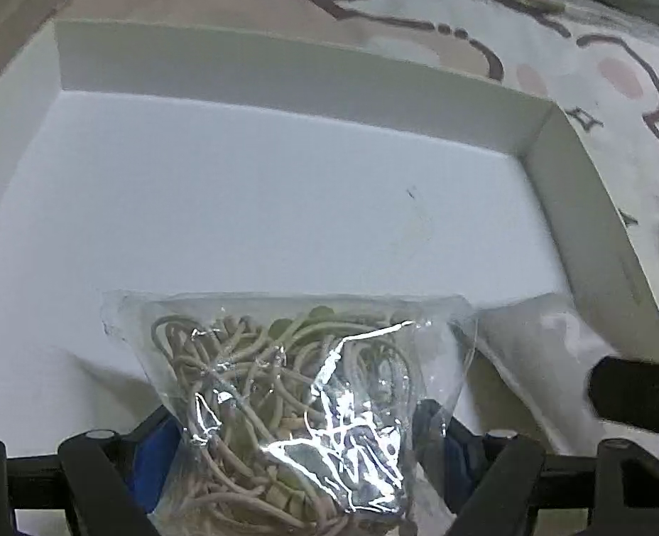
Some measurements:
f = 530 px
please estimate depth for the shallow white box at x=290, y=72
[centimeters]
Close to 29 cm.
Which is farther out, the spot at pixel x=499, y=9 or the spot at pixel x=255, y=499?
Farther: the spot at pixel x=499, y=9
Depth to the spot at pixel x=494, y=11, please. [centimeters]
44 cm or so.
